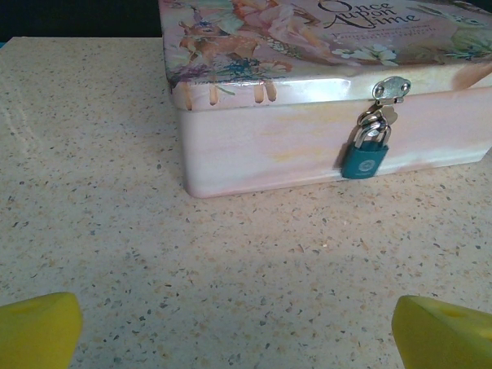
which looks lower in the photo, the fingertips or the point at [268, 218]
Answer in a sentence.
In the photo, the fingertips appear lower than the point at [268, 218].
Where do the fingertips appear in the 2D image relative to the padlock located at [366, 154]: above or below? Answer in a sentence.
In the 2D image, the fingertips are below the padlock located at [366, 154].
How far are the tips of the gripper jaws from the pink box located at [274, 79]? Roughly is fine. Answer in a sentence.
The straight-line distance between the gripper tips and the pink box is 12 centimeters.
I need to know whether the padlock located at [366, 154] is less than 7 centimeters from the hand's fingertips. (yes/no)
No.
